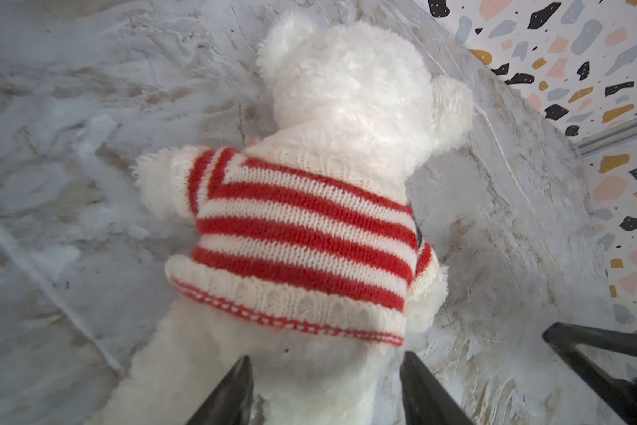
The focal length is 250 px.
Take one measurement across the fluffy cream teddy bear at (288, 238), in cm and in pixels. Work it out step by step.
True size ≈ 18.6 cm
Edges: (256, 391), (335, 26)
Size in pixels = sqrt((335 - 256)^2 + (391 - 26)^2) = 373 px
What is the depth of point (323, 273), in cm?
10.6
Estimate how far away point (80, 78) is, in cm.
15.7
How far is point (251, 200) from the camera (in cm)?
11.0
